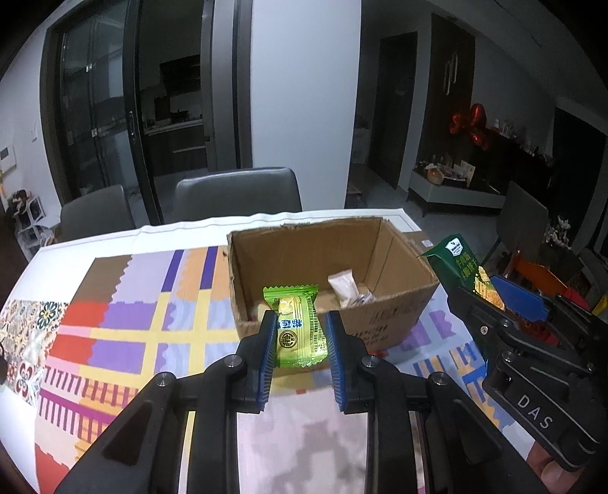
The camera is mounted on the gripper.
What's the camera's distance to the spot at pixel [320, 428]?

0.242 meters

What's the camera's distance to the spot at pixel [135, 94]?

0.866 meters

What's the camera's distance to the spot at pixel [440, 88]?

1.598 meters

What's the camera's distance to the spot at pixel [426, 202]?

2.176 meters

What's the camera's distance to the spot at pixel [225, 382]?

0.065 meters

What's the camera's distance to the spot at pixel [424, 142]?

2.032 meters

